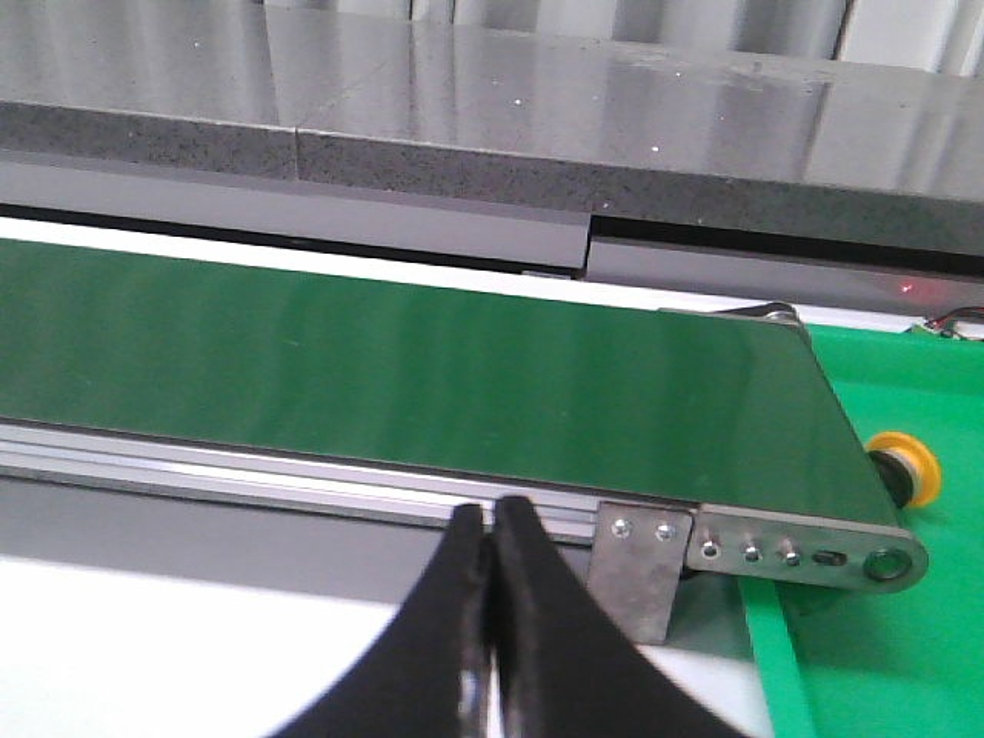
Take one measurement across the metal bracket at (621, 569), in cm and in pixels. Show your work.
True span ≈ 3.3 cm
Opposite edges: (590, 564), (678, 580)
Apparent span = √((678 − 590)² + (580 − 564)²) = 89 px
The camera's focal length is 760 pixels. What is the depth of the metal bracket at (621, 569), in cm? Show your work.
Depth = focal length × true span ÷ apparent span = 760 × 3.3 ÷ 89 = 28.2 cm
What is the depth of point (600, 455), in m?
0.29
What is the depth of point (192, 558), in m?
0.32
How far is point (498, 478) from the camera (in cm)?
27.7
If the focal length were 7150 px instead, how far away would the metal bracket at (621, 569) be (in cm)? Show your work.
Depth = focal length × true span ÷ apparent span = 7150 × 3.3 ÷ 89 = 265.1 cm
